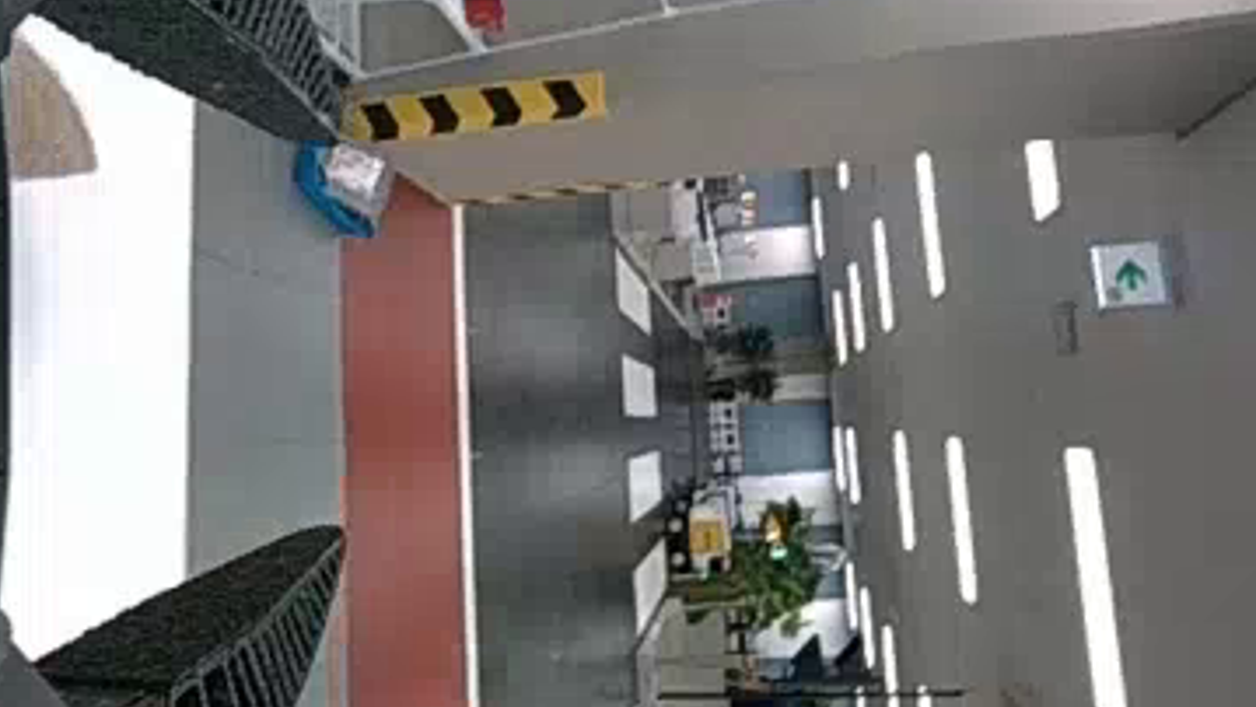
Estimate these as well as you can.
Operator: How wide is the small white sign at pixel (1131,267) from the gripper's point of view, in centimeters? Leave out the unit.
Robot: 24
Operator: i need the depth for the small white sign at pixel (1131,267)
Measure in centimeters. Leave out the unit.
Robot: 271
